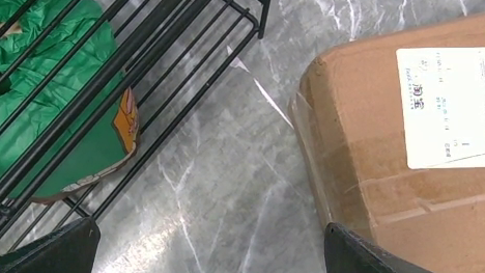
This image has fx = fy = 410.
Across the image, toward the white printed label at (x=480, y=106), which way does the green packet need to go? Left or right?
Answer: right
Would a 20 centimeters advance along the gripper axis move the fingertips beyond the level of the white printed label? (yes/no)
Answer: yes
